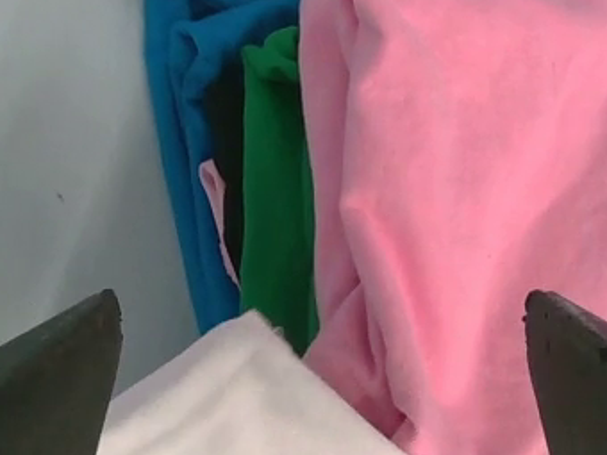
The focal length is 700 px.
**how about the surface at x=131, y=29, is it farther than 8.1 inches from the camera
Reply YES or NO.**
YES

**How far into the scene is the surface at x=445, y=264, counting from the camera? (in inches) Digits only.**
8.6

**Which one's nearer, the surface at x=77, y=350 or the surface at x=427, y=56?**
surface at x=77, y=350

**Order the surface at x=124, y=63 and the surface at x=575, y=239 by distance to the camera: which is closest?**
surface at x=575, y=239

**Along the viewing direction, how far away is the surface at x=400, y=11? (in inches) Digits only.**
8.4

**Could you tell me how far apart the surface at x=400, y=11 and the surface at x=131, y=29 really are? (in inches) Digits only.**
5.1

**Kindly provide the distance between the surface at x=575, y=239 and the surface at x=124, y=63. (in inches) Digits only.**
7.5

